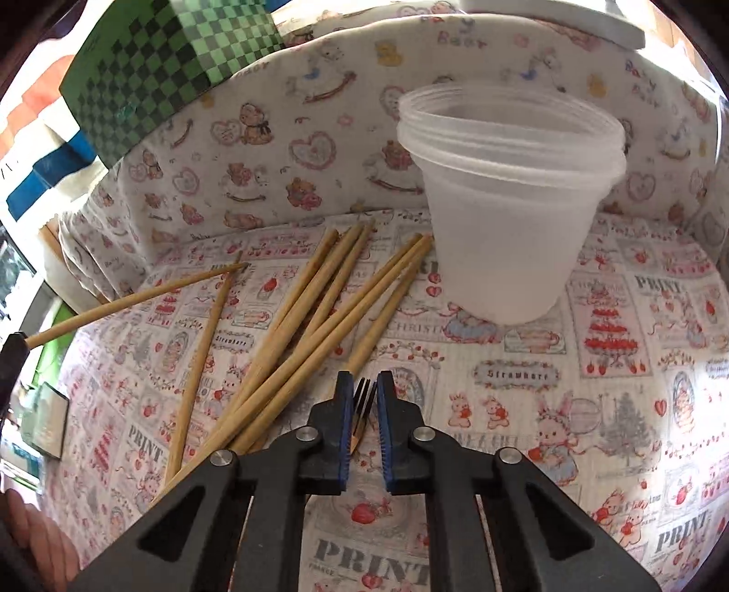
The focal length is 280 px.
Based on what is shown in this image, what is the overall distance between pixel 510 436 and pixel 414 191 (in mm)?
173

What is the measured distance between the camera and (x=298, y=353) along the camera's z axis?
14.5cm

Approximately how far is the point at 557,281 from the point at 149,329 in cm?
32.1

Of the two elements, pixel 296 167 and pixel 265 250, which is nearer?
pixel 296 167

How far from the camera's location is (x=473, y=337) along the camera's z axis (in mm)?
137

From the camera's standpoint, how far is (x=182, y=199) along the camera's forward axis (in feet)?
0.736

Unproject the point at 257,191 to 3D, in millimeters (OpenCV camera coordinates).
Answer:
(-92, -100, 214)

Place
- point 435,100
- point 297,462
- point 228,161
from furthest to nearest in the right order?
point 228,161 → point 435,100 → point 297,462

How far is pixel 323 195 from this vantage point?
21.1cm

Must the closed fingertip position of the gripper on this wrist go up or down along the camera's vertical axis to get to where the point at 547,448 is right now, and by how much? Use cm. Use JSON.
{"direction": "down", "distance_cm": 2.6}

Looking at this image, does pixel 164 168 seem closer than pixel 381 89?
No

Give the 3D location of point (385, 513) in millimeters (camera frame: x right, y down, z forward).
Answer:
(9, 88, 96)

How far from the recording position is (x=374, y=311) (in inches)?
6.40

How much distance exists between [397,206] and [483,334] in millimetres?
124

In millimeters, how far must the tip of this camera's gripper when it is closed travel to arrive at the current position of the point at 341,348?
31

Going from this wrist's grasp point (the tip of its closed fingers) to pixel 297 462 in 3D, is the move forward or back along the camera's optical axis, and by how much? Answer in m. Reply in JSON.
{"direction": "back", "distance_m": 0.061}

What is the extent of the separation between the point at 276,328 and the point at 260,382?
0.120ft

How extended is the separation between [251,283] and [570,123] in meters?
0.234

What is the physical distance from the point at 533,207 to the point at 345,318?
112 mm

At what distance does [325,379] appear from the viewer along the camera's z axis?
0.470ft

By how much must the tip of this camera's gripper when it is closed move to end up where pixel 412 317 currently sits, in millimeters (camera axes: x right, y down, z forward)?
(25, -31, 24)

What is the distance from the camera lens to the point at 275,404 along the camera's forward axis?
0.130 meters

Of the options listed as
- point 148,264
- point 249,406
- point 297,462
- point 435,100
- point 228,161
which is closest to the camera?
point 297,462

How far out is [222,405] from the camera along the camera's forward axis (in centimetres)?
14.7

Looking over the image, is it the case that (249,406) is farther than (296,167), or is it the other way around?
(296,167)

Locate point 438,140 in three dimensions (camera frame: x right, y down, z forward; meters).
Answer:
(0.023, -0.052, 0.074)

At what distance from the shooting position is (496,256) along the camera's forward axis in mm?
103
